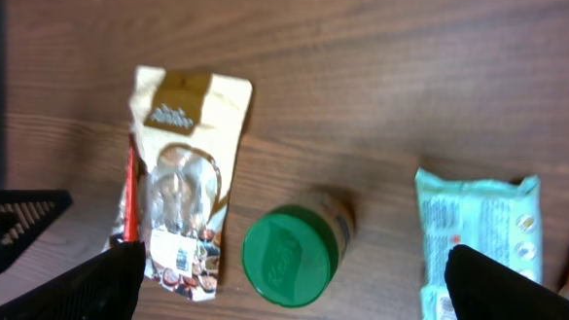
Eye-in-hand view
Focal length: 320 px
Q1. If a text caption were centered exactly between the barcode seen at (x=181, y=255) and the teal foil packet seen at (x=480, y=213), on which side of the caption would the teal foil packet seen at (x=480, y=213) be: right or left?
A1. Right.

Q2. Poking the barcode so it drifts toward the teal foil packet seen at (x=480, y=213): right or left side, as the camera sees it?
A2. Left.

